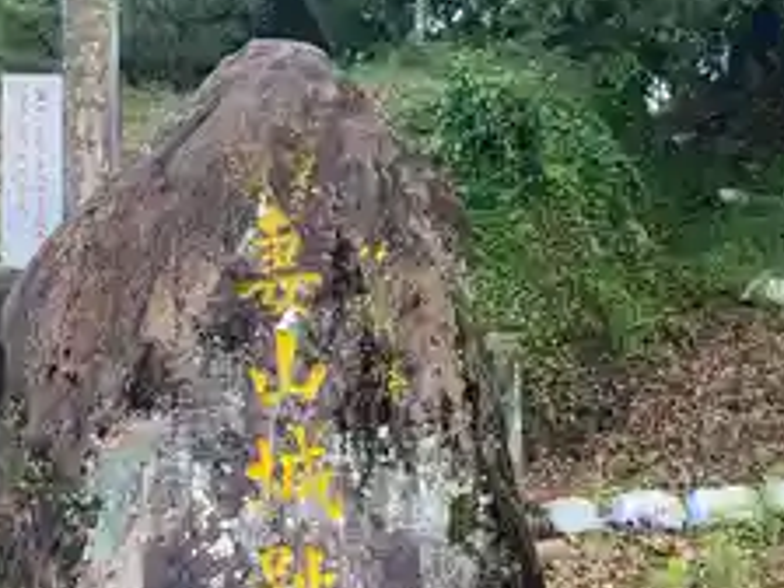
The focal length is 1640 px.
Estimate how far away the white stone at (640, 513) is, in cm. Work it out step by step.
Edges: (607, 507), (686, 512)
Actual span ≈ 37.5 cm
Span in pixels = √((686 − 607)² + (512 − 507)²) = 79 px
Distance = focal length × actual span ÷ span in pixels = 1640 × 37.5 ÷ 79 = 778.5 cm
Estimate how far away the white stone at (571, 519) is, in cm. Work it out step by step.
Edges: (543, 517), (601, 517)
Actual span ≈ 27.5 cm
Span in pixels = 601 − 543 = 58 px
Distance = focal length × actual span ÷ span in pixels = 1640 × 27.5 ÷ 58 = 777.6 cm
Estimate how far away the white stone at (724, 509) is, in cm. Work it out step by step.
Edges: (686, 509), (761, 502)
Actual span ≈ 36.0 cm
Span in pixels = √((761 − 686)² + (509 − 502)²) = 75 px
Distance = focal length × actual span ÷ span in pixels = 1640 × 36.0 ÷ 75 = 787.2 cm
